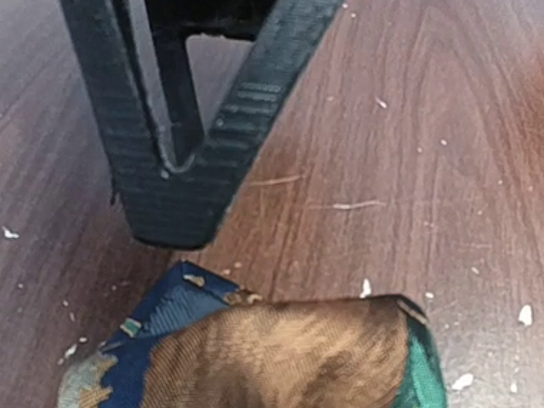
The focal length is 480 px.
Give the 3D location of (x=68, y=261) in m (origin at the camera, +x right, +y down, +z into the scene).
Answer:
(-0.069, 0.019, 0.152)

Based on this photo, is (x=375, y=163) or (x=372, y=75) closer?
(x=375, y=163)

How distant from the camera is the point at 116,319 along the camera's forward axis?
138 millimetres

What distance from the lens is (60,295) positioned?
14.3cm

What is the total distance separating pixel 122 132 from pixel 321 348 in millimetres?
50

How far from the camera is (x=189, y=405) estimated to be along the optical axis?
0.197 feet

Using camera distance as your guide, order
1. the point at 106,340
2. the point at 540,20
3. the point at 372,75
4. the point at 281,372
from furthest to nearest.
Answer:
the point at 540,20 → the point at 372,75 → the point at 106,340 → the point at 281,372

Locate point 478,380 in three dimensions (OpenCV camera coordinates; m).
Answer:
(0.060, 0.051, 0.124)

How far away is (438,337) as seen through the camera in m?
0.134

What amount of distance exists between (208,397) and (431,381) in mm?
35

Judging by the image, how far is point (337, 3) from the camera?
0.237ft

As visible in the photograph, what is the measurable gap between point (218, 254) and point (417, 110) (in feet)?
0.349

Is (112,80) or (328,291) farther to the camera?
(328,291)

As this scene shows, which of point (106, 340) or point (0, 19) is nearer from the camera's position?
point (106, 340)

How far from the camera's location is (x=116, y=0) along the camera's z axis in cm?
7.3

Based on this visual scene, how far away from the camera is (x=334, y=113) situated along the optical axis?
0.196 metres

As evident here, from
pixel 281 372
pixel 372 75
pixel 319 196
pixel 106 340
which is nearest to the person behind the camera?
pixel 281 372

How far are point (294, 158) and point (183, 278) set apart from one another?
6.6 cm

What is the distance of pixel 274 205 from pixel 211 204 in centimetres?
8.0

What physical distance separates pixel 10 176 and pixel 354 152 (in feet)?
0.455

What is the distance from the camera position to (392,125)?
191 mm

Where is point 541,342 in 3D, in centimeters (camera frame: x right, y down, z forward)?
(8.4, 4.3, 13.0)

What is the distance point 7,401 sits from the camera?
0.120 meters
